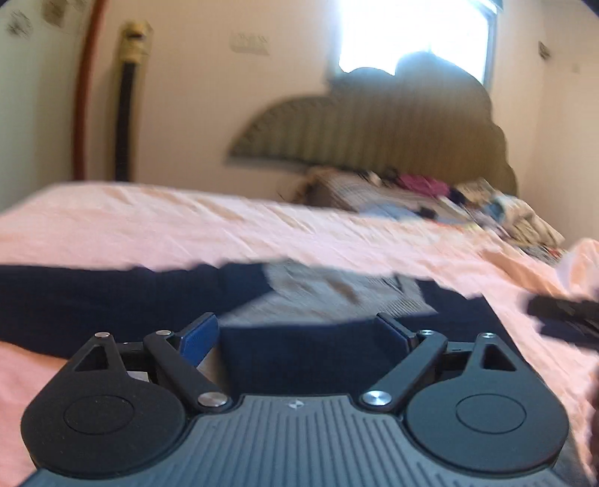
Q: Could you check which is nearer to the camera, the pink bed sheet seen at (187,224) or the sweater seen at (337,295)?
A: The sweater is nearer the lens.
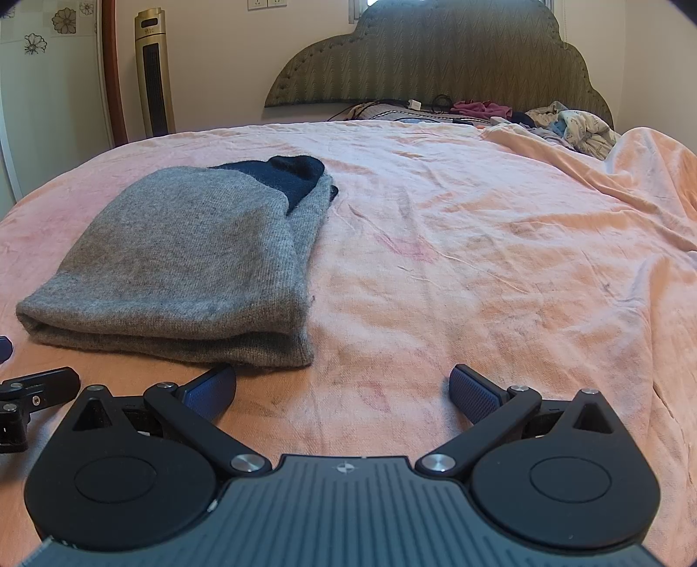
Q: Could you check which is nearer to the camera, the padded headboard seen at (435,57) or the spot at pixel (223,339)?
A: The spot at pixel (223,339) is nearer the lens.
